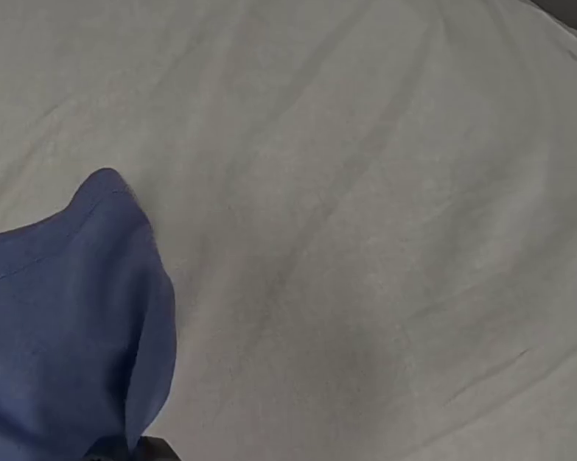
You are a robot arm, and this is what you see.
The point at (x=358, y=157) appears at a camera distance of 23.9 cm.
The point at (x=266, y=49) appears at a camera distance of 28.8 cm.
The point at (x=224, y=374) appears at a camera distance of 15.3 cm.
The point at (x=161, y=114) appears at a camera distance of 22.6 cm.
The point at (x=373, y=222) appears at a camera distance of 21.4 cm.
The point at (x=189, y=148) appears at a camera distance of 21.3 cm.
